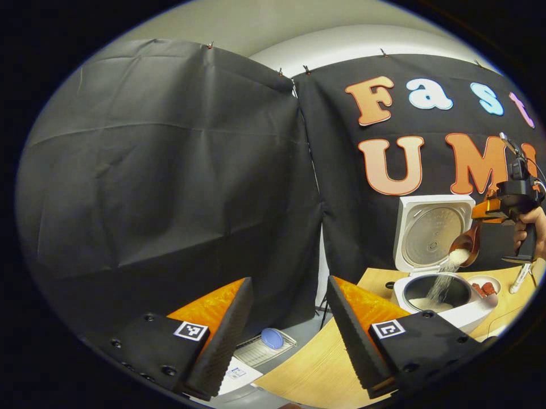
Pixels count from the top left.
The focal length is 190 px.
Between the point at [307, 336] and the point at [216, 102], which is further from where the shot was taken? The point at [307, 336] lies farther out.
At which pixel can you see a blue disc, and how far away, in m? [274, 338], 0.910 m
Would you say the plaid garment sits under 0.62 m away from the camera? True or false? This photo doesn't show any plaid garment.
